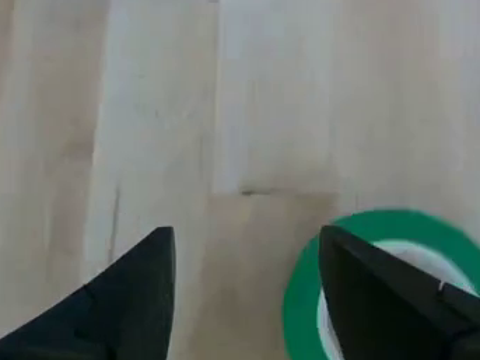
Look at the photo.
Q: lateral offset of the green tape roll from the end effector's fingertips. 4 centimetres right
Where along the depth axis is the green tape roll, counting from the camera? 13 centimetres
